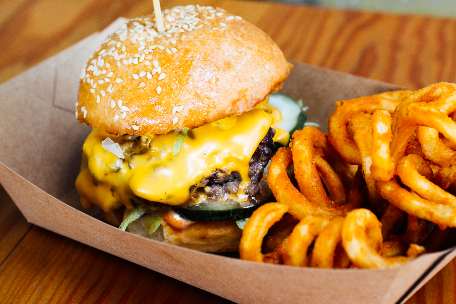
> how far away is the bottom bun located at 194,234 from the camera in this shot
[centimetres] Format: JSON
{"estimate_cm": 30.3}
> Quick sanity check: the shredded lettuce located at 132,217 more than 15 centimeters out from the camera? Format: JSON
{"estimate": true}
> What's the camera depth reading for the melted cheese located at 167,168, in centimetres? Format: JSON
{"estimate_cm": 29.0}
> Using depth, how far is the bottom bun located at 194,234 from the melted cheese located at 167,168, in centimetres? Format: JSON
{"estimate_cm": 4.0}
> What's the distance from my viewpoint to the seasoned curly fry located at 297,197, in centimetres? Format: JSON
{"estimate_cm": 27.0}
